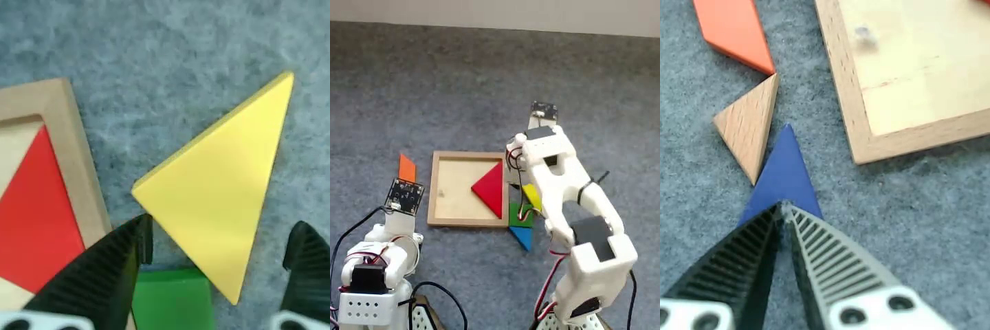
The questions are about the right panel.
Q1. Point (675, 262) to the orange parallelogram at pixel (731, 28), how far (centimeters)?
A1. 10.7 centimeters.

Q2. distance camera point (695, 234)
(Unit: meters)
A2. 0.137 meters.

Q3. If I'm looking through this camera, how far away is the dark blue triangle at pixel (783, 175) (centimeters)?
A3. 12.6 centimeters.

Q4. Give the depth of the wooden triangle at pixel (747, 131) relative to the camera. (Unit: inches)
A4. 5.1 inches.

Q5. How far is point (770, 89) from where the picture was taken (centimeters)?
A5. 13.0 centimeters.

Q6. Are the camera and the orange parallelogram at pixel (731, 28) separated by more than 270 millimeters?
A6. No.

